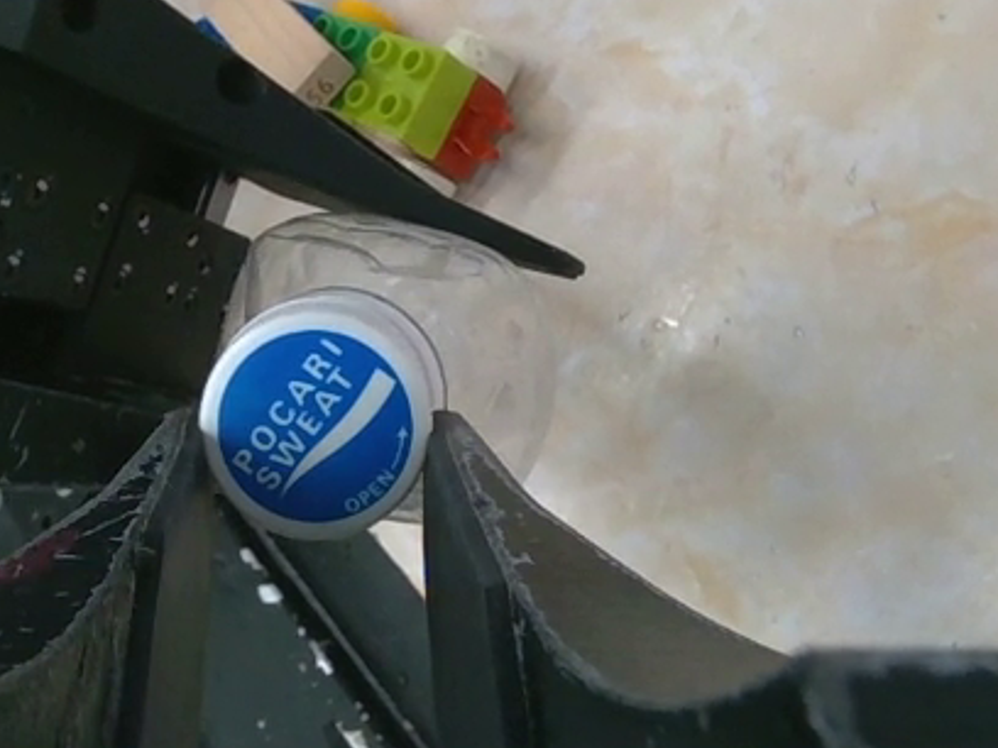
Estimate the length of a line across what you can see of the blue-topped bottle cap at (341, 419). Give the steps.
Actual size: about 2.8 cm
Edge pixels: (212, 372), (423, 450)
Size in pixels = sqrt((423 - 212)^2 + (450 - 372)^2) = 225 px
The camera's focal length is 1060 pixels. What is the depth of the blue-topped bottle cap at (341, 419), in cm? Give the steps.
Depth = focal length * actual size / size in pixels = 1060 * 2.8 / 225 = 13.2 cm
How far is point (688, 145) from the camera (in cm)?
32.6
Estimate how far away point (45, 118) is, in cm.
18.9
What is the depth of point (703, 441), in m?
0.29
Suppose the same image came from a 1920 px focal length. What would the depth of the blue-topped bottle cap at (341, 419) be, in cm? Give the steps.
Depth = focal length * actual size / size in pixels = 1920 * 2.8 / 225 = 23.9 cm
